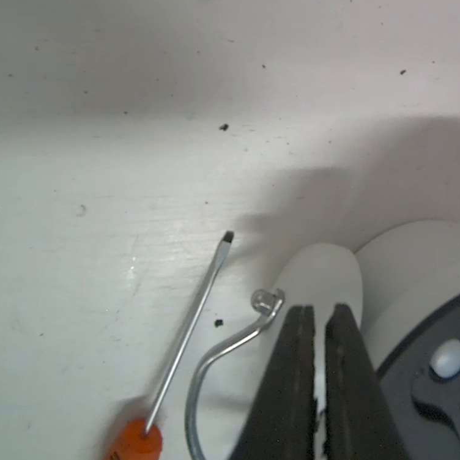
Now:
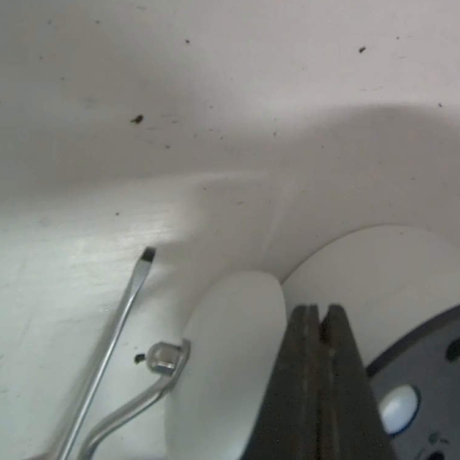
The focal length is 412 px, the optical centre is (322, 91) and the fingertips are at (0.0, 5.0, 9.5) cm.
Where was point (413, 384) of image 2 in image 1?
out of view
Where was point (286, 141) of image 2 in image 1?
[339, 148]
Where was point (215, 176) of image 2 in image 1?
[281, 175]
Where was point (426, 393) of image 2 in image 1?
out of view
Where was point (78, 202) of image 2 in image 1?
[178, 192]
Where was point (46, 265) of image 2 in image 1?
[153, 241]
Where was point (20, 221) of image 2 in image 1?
[137, 205]
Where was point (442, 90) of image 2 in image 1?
out of view
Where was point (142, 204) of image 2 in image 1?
[224, 196]
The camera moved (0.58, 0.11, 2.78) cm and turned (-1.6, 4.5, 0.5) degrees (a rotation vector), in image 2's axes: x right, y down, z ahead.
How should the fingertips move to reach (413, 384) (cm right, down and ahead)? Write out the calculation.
Match in image 1: out of view, so can't triangulate
Depth ~ 10.3 cm
Right of the camera ~ 2.3 cm
Down from the camera ~ 6.9 cm
Offset = (right, down, depth) - fingertips = (2.3, 6.9, 10.3) - (0.0, 5.0, 9.5) = (2.3, 1.9, 0.8) cm
Between the fingers? no
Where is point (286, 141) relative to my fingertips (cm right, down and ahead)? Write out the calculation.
Match in image 1: (339, 148)
Lens distortion: small
Without the rotation = (339, 148) rotated by (1.6, -4.5, -0.5) degrees = (307, 136)
Disparity in x = 307 - 286 = 21 px
Pixels from centre = 307 - 322 = -15 px
Depth = (focal length * move right - pixels from centre * move ahead) / disparity = (412 * 0.58 - (-15) * 2.78) / 21 = (238.96 - (-41.7)) / 21 = 280.66 / 21 = 13.4 cm
Right of the camera = (x - centre x) * depth / focal length = (286 - 322) * 13.4 / 412 = -1.2 cm
Down from the camera = (y - centre y) * depth / focal length = (141 - 91) * 13.4 / 412 = 1.6 cm
Offset = (right, down, depth) - fingertips = (-1.2, 1.6, 13.4) - (0.0, 5.0, 9.5) = (-1.2, -3.4, 3.9) cm
Between the fingers? no
